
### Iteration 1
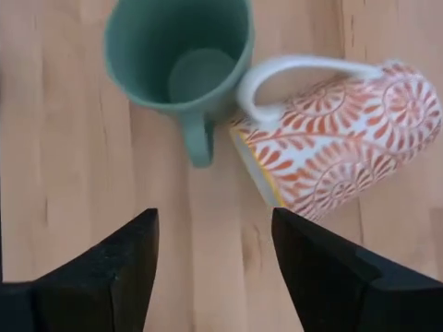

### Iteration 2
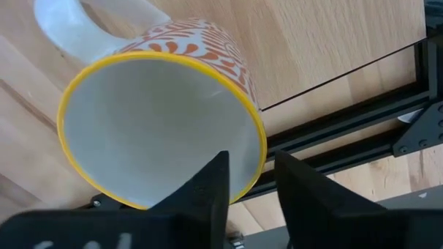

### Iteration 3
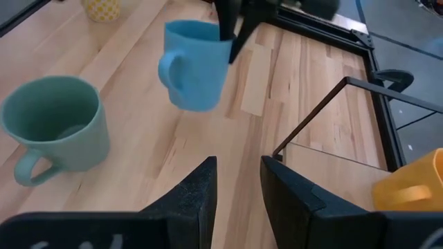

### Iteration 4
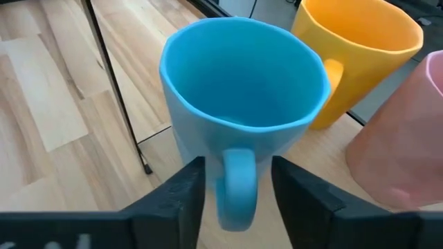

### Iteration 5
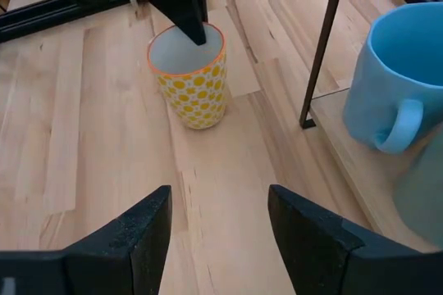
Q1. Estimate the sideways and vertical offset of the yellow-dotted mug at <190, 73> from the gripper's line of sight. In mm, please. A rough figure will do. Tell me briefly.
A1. Roughly 20 mm left and 33 mm up.

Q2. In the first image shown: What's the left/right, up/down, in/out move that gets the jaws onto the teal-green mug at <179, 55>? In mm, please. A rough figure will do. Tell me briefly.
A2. Should be 21 mm left, 55 mm up and 171 mm forward.

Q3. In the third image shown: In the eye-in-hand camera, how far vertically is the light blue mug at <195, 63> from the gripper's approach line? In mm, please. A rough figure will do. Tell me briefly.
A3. That's 32 mm up, gripper frame.

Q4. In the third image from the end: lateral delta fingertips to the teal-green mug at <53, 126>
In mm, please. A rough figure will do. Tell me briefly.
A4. 229 mm left, more or less.

